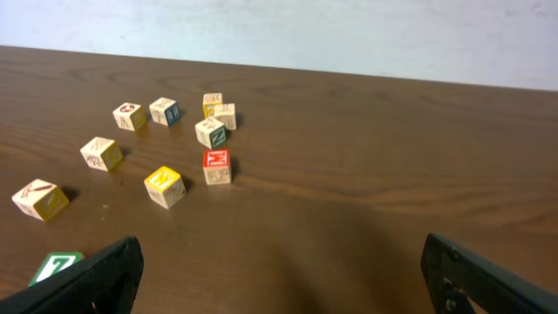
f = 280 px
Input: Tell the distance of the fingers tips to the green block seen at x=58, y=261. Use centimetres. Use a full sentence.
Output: The Euclidean distance from the gripper fingertips to the green block seen at x=58, y=261 is 24.1 centimetres.
